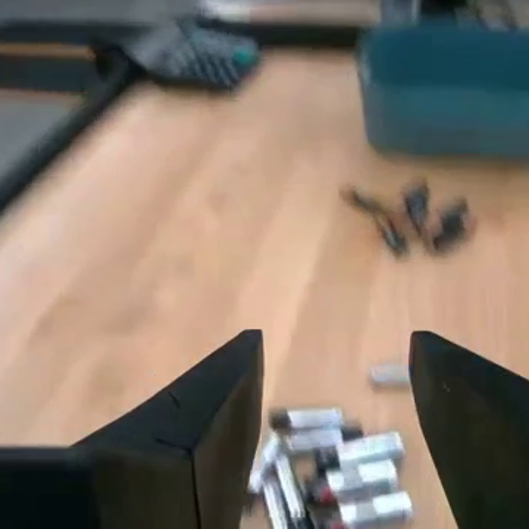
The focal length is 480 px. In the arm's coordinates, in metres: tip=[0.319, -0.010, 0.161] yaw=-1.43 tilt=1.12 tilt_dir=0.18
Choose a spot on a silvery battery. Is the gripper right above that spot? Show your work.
Silvery battery: pixel (269, 453)
Going straight down, the gripper lands: below the picture
Offset right in the picture ≈ -0.041 m
Offset up in the picture ≈ 0.047 m
Picture right, in the arm's axes = (cos(yaw), sin(yaw)) = (cos(-1.43), sin(-1.43)) = (0.140, -0.990)
Picture up, in the arm's axes = (-sin(yaw), cos(yaw)) = (0.990, 0.140)
Move = offset right · picture right + offset up · picture up = -0.041 · (0.140, -0.990) + 0.047 · (0.990, 0.140) = (0.041, 0.047) m
New position = tip + move = (0.319, -0.010) + (0.041, 0.047) = (0.360, 0.037) m
Length of the move = √(0.041² + 0.047²) = 0.062 m
Lined up (within 0.02 m)? 0.062 ≥ 0.02, so no
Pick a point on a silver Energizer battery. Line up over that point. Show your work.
Silver Energizer battery: pixel (315, 418)
Going straight down, the gripper lands: below the picture
Offset right in the picture ≈ -0.015 m
Offset up in the picture ≈ 0.067 m
Picture right, in the arm's axes = (cos(yaw), sin(yaw)) = (cos(-1.43), sin(-1.43)) = (0.140, -0.990)
Picture up, in the arm's axes = (-sin(yaw), cos(yaw)) = (0.990, 0.140)
Move = offset right · picture right + offset up · picture up = -0.015 · (0.140, -0.990) + 0.067 · (0.990, 0.140) = (0.064, 0.024) m
New position = tip + move = (0.319, -0.010) + (0.064, 0.024) = (0.383, 0.014) m
Length of the move = √(0.064² + 0.024²) = 0.068 m
Lined up already (within 0.02 m)? 0.068 ≥ 0.02, so no
